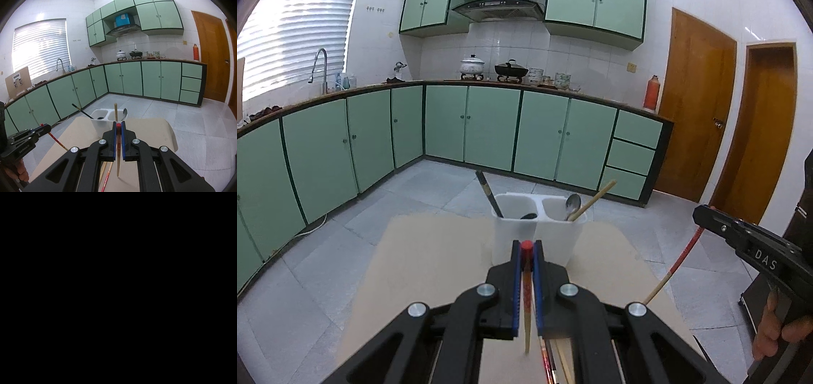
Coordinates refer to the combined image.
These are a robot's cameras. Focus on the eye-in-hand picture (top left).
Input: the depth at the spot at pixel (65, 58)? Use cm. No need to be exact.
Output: Looks like 169 cm.
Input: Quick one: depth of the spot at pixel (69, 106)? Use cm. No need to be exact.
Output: 148 cm, roughly.
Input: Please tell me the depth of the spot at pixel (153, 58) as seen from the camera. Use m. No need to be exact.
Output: Depth: 1.46 m.
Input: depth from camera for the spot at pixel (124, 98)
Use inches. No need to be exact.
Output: 76 in or so.
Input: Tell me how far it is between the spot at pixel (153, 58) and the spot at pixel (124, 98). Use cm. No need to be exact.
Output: Around 104 cm.
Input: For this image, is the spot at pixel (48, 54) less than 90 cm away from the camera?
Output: no
